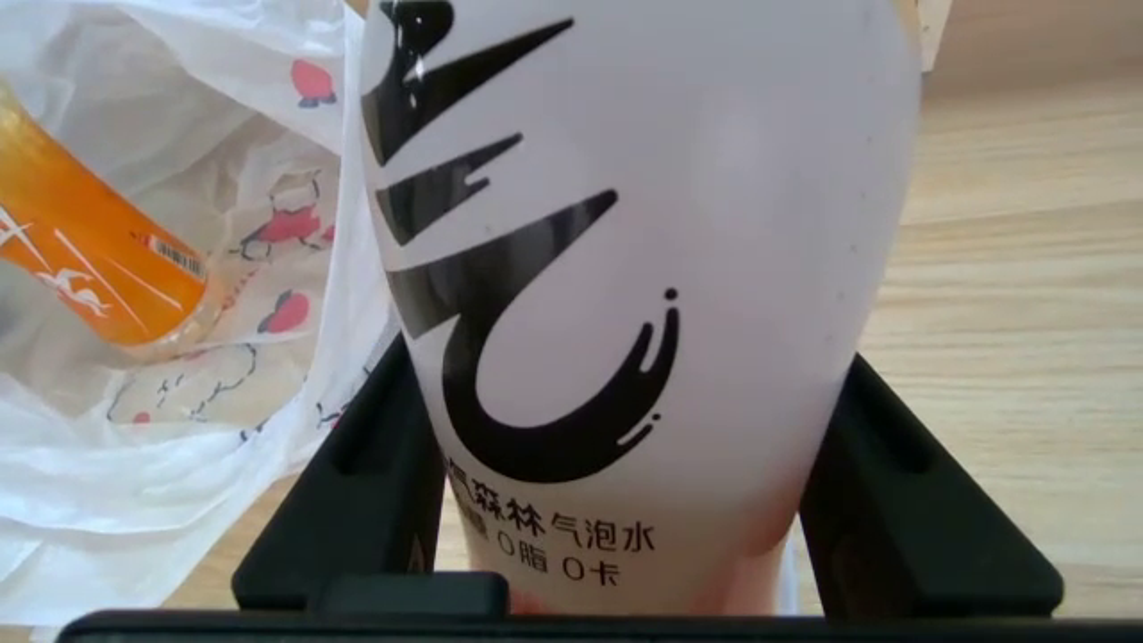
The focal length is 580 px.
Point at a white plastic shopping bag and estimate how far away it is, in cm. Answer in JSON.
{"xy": [116, 436], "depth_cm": 29.3}
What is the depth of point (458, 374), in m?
0.072
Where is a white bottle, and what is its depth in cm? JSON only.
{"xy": [636, 152], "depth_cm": 5.5}
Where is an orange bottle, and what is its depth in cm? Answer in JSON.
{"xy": [125, 274], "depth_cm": 31.0}
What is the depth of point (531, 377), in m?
0.067
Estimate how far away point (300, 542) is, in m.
0.069
